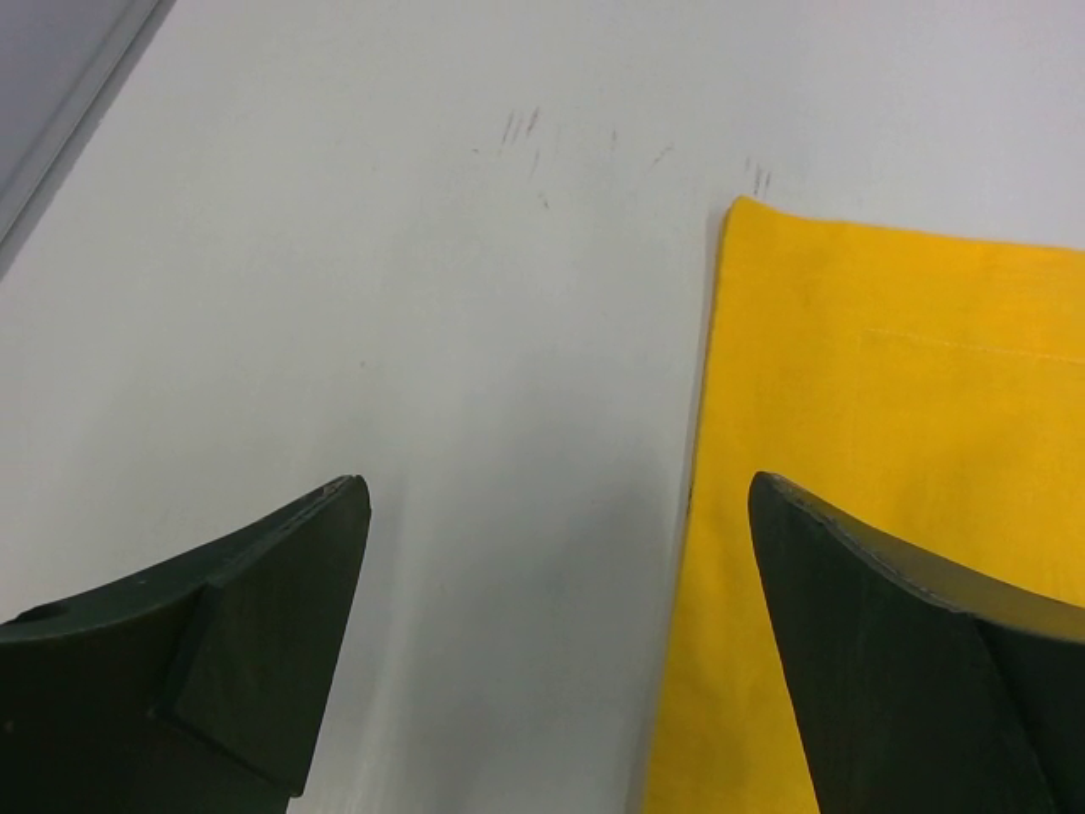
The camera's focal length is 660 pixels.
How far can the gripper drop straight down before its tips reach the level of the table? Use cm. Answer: 4.2 cm
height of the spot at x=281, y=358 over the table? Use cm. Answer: 0.0 cm
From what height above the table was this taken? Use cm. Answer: 18.5 cm
